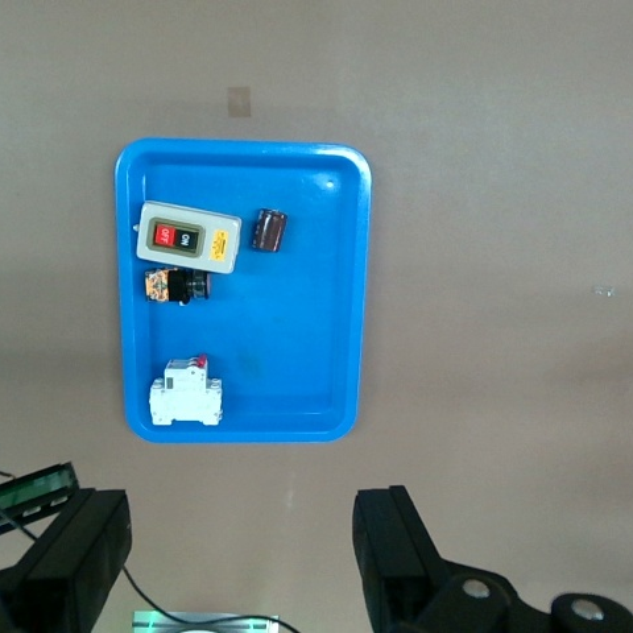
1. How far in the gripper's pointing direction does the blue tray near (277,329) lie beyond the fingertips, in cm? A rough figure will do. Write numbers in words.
Forty-three centimetres
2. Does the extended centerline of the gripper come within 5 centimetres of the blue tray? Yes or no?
Yes
